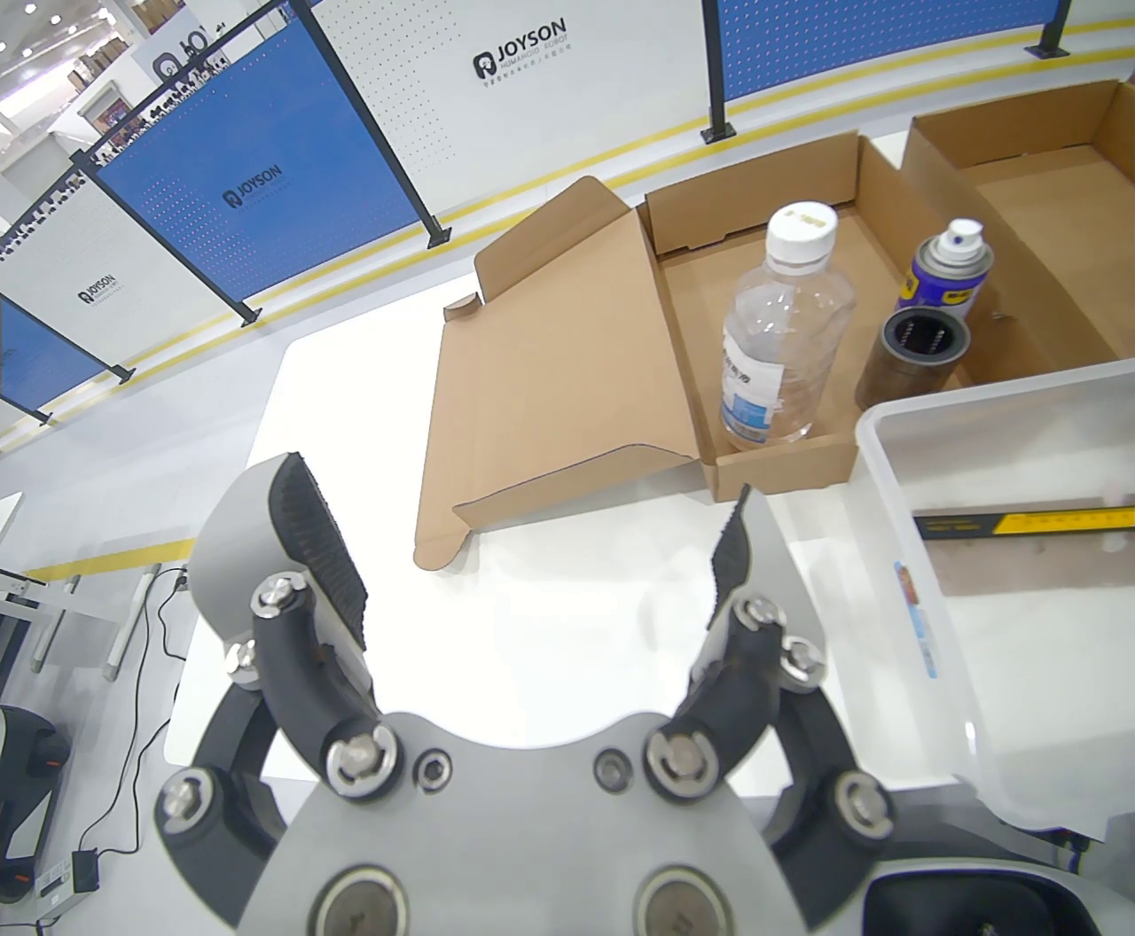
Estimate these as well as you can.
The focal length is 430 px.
Input: To grasp the spray can, what opening width is needed (m)?
Output: 0.045
Input: How far does the dark cylinder lie from the point of view of this shot (m)?
Output: 0.257
